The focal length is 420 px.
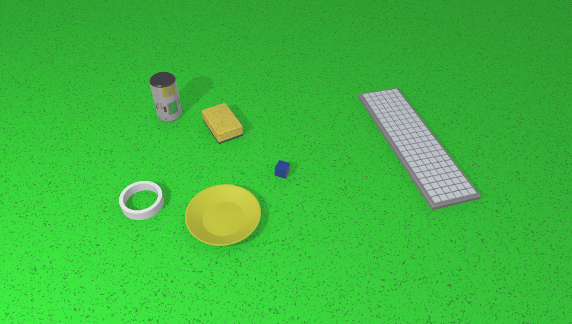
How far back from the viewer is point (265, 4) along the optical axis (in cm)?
162.9

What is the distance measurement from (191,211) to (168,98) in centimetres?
33.4

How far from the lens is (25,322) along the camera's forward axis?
0.76 meters

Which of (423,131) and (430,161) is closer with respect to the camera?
(430,161)

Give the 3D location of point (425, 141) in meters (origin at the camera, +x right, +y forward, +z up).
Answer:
(0.371, 1.108, 0.055)

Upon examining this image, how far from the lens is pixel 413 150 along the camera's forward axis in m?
1.08

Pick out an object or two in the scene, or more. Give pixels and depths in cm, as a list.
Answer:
- plate (222,214): 93.2 cm
- keyboard (418,150): 107.9 cm
- sponge (222,123): 109.2 cm

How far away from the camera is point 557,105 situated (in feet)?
4.13

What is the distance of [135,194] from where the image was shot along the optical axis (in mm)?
968

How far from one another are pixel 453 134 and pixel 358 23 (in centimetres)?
62.8

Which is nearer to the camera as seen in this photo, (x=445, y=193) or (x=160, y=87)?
(x=445, y=193)

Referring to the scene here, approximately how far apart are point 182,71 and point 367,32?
0.68 metres

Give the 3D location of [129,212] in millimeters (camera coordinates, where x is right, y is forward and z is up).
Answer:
(-338, 904, -110)

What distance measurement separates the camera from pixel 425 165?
104.7cm

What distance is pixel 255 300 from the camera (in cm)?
80.3

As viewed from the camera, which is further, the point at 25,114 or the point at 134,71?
the point at 134,71

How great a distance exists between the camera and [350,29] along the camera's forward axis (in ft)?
4.99

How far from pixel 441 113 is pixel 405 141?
0.648 ft
